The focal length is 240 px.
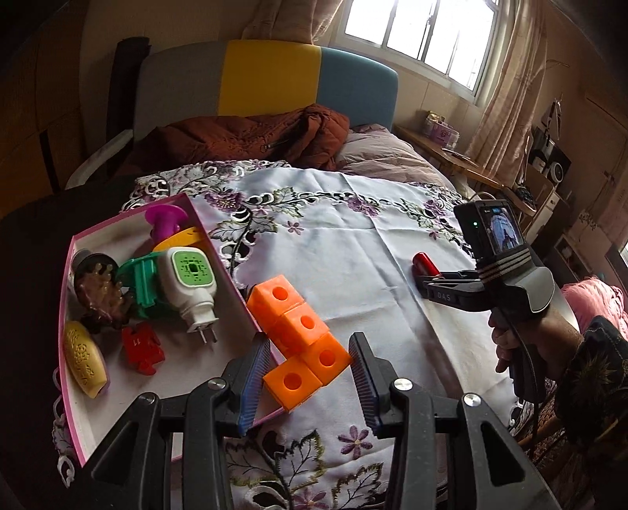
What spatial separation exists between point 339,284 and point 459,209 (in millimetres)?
154

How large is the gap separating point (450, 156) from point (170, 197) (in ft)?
3.87

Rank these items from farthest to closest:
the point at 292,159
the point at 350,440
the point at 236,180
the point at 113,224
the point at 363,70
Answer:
1. the point at 363,70
2. the point at 292,159
3. the point at 236,180
4. the point at 113,224
5. the point at 350,440

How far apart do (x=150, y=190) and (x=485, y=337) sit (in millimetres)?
566

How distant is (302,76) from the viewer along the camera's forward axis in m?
0.70

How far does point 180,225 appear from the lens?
0.26 meters

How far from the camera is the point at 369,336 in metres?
0.23

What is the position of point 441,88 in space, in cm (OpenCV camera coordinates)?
(83.4, -116.6, 99.9)

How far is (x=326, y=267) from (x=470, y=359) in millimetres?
213

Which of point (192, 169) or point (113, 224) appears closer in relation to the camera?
point (113, 224)

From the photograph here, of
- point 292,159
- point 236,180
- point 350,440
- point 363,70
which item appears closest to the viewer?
point 350,440

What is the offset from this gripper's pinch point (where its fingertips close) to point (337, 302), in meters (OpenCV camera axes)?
(0.031, -0.005, 0.124)

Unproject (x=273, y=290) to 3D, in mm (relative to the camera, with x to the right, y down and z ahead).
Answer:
(-17, 8, 119)

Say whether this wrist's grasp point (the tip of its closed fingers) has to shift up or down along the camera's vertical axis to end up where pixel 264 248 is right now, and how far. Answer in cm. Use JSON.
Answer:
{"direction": "up", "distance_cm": 6.6}

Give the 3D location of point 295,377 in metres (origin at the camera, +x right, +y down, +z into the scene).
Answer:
(-0.006, 0.046, 0.102)

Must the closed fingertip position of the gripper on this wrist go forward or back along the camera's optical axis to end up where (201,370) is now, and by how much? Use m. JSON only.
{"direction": "forward", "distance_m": 0.046}

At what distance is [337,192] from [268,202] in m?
0.14

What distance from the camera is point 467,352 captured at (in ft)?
0.78

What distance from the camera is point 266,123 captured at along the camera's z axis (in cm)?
67.5

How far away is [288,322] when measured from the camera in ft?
0.36

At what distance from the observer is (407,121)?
115.1 cm

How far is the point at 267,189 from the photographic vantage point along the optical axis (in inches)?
14.96

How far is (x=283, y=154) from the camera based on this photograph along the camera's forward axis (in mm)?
631

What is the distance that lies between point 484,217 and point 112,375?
362mm

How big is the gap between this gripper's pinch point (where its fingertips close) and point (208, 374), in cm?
10.6

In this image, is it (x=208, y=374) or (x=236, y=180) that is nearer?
(x=208, y=374)
